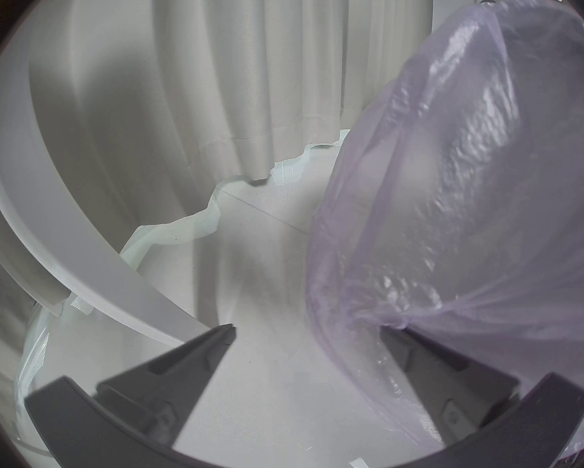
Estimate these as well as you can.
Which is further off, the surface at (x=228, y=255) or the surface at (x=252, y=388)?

The surface at (x=228, y=255).

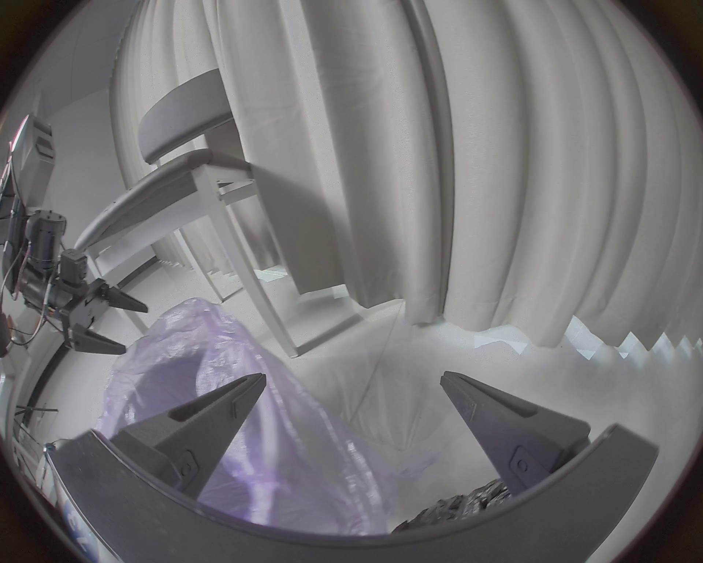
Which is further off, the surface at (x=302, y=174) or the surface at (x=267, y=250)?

The surface at (x=267, y=250).

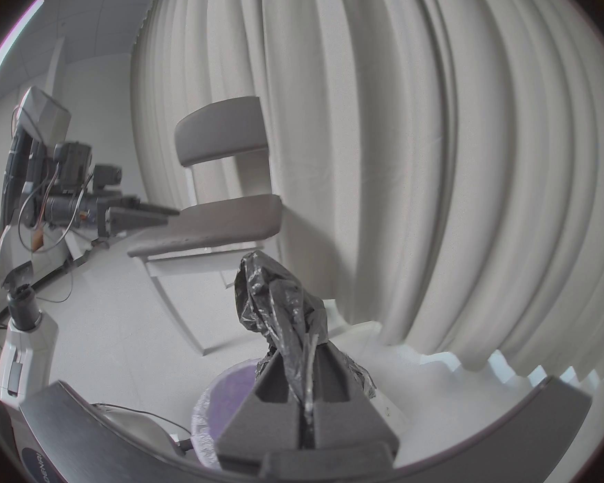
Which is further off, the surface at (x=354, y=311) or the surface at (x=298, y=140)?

The surface at (x=354, y=311).

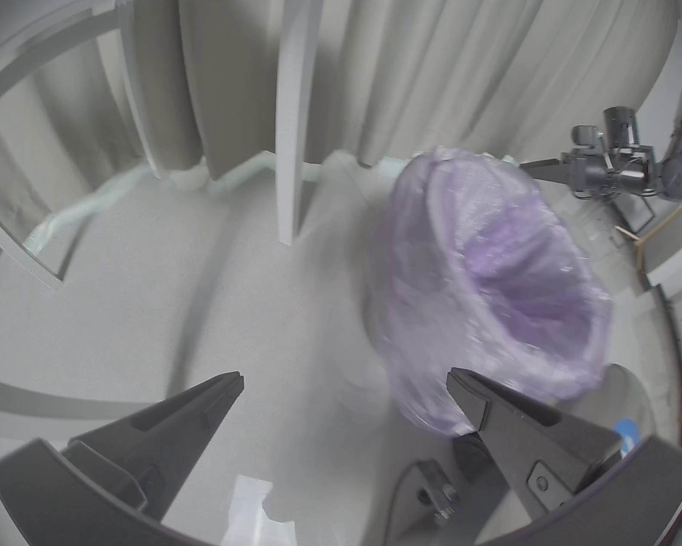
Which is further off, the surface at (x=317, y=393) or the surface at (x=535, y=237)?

The surface at (x=317, y=393).

